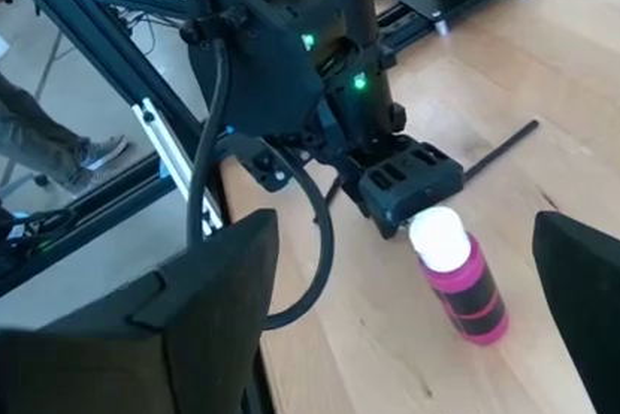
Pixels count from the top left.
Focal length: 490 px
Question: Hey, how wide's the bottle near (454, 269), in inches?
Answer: 1.2

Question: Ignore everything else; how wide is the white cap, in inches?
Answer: 1.0

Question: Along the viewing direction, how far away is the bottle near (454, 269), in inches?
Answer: 9.7

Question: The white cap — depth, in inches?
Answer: 9.4

